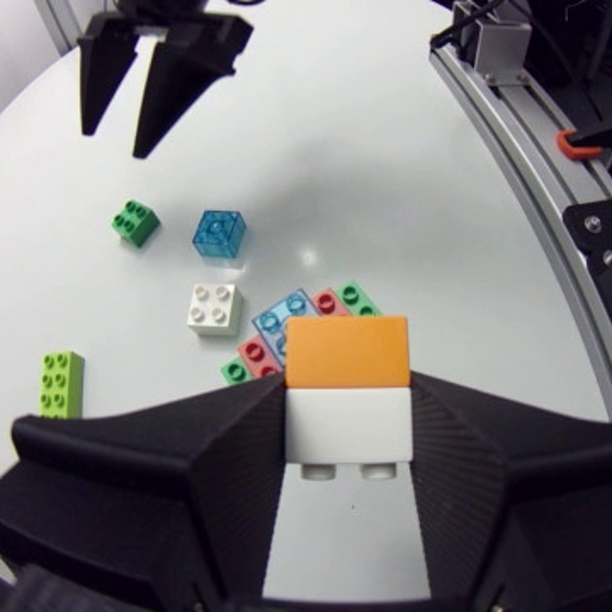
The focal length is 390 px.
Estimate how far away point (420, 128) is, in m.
0.348
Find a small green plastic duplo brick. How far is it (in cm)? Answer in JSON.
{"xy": [63, 364], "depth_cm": 23.2}
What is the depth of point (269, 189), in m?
0.321
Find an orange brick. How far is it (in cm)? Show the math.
Location: (347, 349)
Edges: (288, 351), (407, 351)
Apparent size = 407 − 288 = 119 px
Real size ≈ 3.0 cm
Distance = focal length × real size ÷ apparent size = 390 × 3.0 ÷ 119 = 9.8 cm
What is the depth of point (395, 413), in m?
0.089
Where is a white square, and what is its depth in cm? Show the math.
Location: (215, 298)
Edges: (214, 284), (214, 334)
Apparent size = 334 − 284 = 50 px
Real size ≈ 3.3 cm
Distance = focal length × real size ÷ apparent size = 390 × 3.3 ÷ 50 = 25.7 cm
